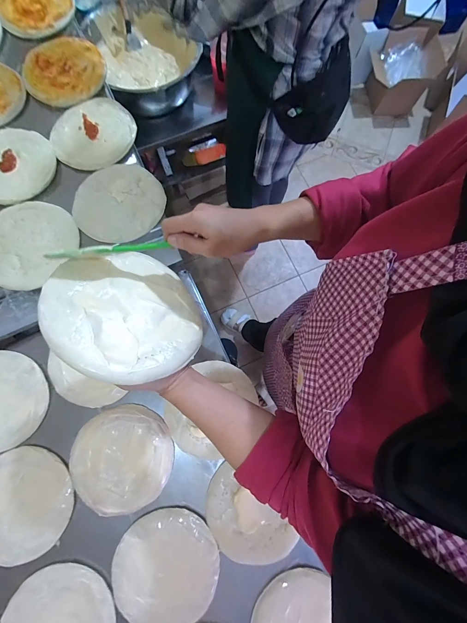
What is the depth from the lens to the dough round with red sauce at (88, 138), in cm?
65.9
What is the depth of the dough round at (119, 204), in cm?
61.1
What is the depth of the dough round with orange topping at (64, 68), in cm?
70.4
